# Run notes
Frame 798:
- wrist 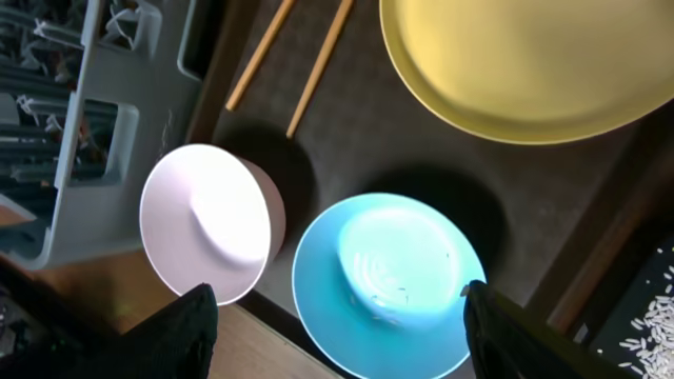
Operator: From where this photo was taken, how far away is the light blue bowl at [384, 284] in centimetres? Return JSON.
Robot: {"answer_cm": 25.1}
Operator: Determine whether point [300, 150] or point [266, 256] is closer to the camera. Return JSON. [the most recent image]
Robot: {"answer": "point [266, 256]"}
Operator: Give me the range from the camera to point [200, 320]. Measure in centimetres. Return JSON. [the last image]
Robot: {"answer_cm": 8.8}
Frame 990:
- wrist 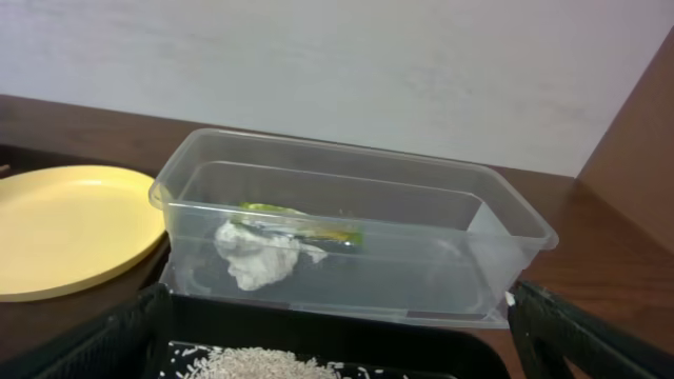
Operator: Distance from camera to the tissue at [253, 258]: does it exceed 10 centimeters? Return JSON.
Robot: {"answer": true}
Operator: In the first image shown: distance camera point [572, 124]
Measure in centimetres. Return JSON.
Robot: {"answer_cm": 20.1}
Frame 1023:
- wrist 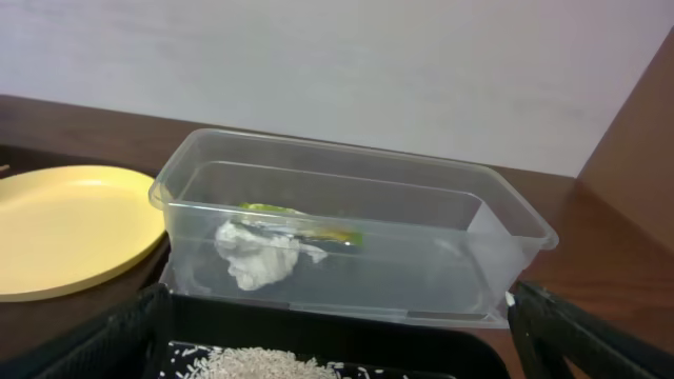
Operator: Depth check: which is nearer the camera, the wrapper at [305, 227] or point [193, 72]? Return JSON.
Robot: {"answer": "wrapper at [305, 227]"}
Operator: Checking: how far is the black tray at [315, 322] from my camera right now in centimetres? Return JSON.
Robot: {"answer_cm": 24.9}
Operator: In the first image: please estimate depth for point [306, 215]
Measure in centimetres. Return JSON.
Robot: {"answer_cm": 27.1}
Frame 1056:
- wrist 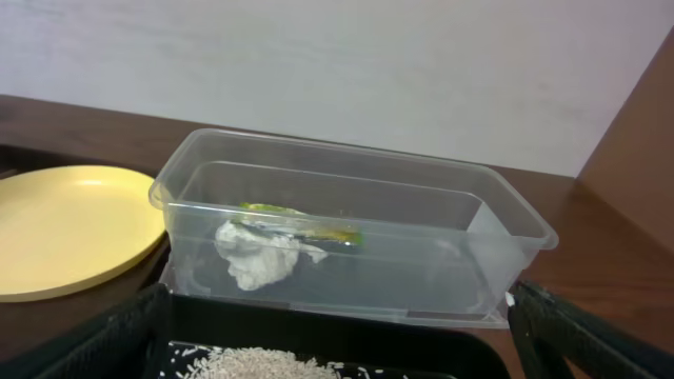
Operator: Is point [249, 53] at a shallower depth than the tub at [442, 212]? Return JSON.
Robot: {"answer": false}
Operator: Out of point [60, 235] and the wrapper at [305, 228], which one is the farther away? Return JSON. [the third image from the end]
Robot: {"answer": "point [60, 235]"}
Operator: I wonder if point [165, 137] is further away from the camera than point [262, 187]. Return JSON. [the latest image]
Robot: {"answer": true}
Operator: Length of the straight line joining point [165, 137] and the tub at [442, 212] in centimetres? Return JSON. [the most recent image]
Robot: {"answer_cm": 42.5}
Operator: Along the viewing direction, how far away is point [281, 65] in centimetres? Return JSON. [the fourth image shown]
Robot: {"answer_cm": 55.7}
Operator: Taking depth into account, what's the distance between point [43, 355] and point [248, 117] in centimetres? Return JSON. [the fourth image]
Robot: {"answer_cm": 56.8}
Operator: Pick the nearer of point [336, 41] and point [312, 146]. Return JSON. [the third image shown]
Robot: {"answer": "point [312, 146]"}
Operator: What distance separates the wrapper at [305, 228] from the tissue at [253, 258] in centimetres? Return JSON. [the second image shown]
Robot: {"answer_cm": 5.0}
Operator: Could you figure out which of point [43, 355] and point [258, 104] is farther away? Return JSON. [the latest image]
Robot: {"answer": "point [258, 104]"}
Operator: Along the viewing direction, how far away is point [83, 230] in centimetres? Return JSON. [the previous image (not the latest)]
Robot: {"answer_cm": 32.6}
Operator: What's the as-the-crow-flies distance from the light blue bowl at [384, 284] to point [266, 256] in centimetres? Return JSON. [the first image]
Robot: {"answer_cm": 8.9}
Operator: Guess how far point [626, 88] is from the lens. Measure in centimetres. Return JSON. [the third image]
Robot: {"answer_cm": 59.7}
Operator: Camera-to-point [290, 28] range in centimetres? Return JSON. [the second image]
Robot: {"answer_cm": 53.0}
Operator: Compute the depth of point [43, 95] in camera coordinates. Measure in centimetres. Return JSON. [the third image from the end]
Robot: {"answer_cm": 56.6}
